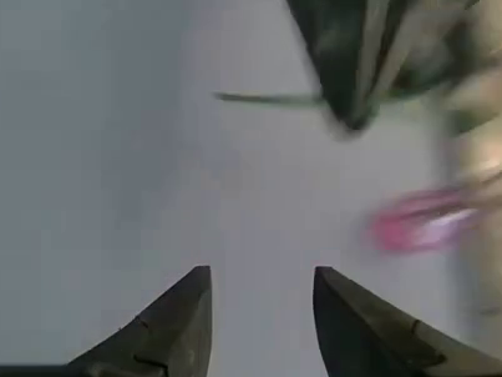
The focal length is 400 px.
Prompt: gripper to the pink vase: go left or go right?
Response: right

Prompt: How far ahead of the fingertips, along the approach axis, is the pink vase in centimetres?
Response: 24.3

